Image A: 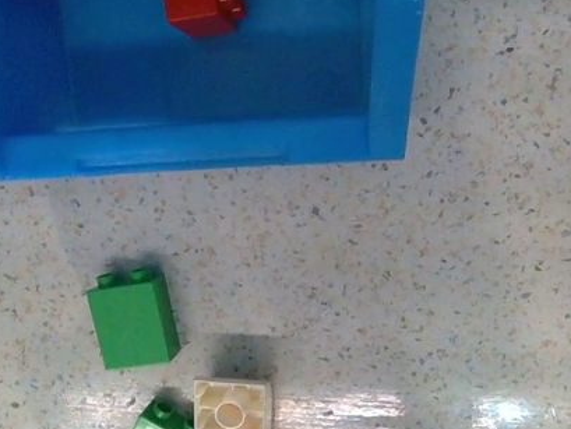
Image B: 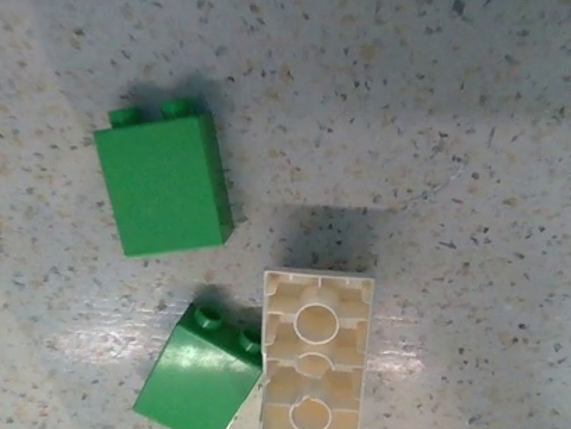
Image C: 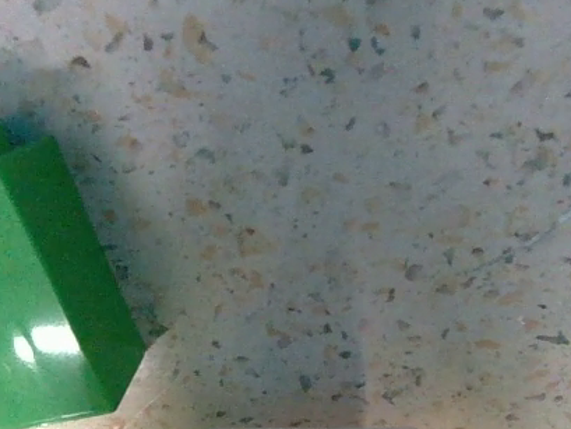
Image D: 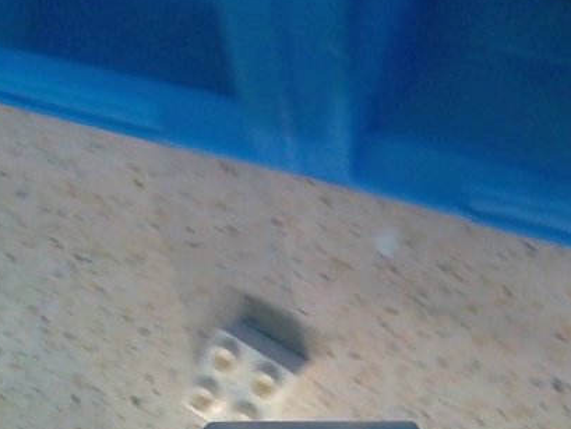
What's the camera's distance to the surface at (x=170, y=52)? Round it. 21 centimetres
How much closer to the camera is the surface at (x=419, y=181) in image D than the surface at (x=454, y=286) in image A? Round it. 11 centimetres
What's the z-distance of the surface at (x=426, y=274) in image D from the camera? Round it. 18 centimetres
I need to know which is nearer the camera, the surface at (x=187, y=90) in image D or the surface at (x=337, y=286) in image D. the surface at (x=187, y=90) in image D
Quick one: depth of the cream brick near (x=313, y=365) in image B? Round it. 16 centimetres
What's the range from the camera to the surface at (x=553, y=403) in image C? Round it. 9 centimetres
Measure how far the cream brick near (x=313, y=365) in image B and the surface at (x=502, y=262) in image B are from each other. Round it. 7 centimetres
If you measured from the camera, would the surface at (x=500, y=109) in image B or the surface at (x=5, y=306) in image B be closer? the surface at (x=500, y=109) in image B
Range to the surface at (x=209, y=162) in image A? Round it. 19 centimetres
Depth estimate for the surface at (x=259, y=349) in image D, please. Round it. 18 centimetres
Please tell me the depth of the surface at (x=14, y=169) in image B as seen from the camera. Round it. 18 centimetres
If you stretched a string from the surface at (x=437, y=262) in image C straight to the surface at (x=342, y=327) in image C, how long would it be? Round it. 2 centimetres
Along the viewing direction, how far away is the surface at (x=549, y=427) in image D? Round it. 17 centimetres
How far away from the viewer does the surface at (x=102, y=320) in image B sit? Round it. 19 centimetres
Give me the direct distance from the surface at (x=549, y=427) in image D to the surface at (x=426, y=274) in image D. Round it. 6 centimetres
